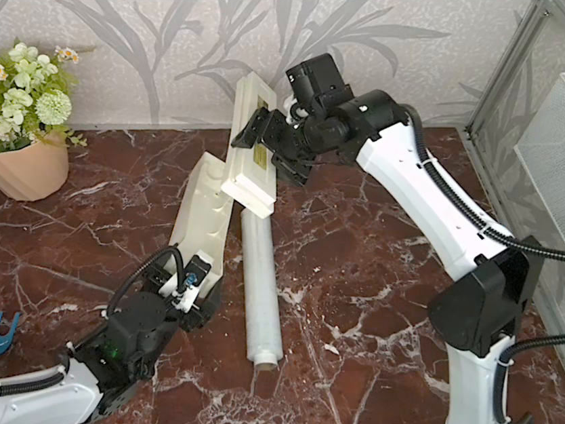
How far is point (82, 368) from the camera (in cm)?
62.2
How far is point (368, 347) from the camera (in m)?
0.892
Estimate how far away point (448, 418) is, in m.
0.660
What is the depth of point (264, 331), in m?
0.862
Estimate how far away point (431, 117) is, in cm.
126.4
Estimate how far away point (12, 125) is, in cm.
89.2
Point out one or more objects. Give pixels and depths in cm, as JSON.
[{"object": "green white artificial flowers", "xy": [23, 98], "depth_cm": 88.3}, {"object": "terracotta flower pot", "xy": [37, 169], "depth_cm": 97.0}]
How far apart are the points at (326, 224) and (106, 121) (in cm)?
60.1
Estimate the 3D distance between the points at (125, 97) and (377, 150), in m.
0.772
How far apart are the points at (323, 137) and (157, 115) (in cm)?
68.5
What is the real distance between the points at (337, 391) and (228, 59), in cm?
71.0
